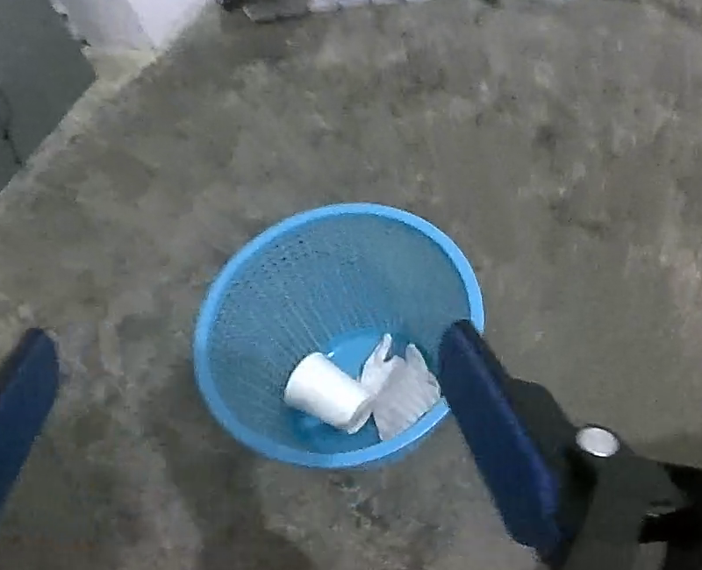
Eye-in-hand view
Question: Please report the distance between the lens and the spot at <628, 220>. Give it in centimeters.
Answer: 69.1 cm

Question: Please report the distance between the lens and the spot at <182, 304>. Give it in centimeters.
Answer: 76.5 cm

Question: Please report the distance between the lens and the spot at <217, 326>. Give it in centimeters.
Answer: 48.6 cm

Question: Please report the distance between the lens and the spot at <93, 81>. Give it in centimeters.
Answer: 116.0 cm

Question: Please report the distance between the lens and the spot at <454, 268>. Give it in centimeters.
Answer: 46.4 cm

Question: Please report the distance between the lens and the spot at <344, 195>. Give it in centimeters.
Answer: 81.5 cm

